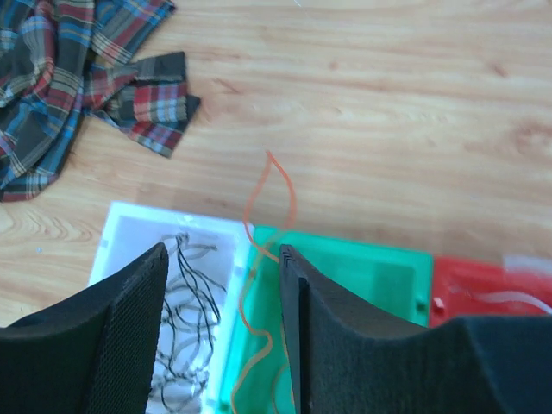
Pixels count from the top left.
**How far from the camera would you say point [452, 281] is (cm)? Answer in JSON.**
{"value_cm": 25.0}

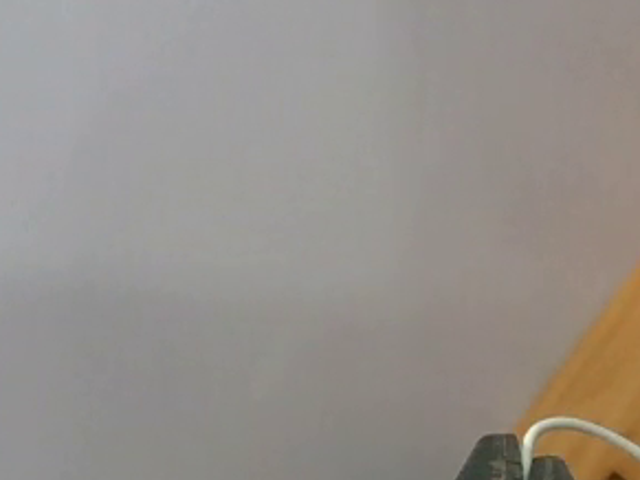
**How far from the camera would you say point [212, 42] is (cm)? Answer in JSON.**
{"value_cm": 73.0}

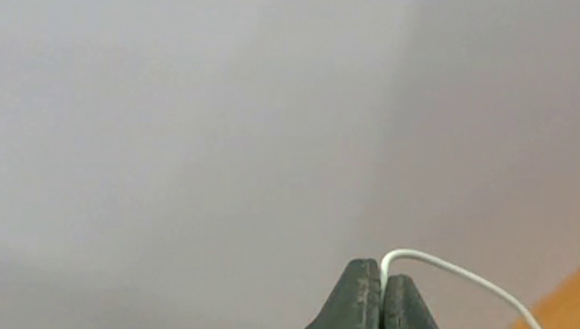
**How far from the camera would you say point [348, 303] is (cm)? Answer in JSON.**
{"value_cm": 11.7}

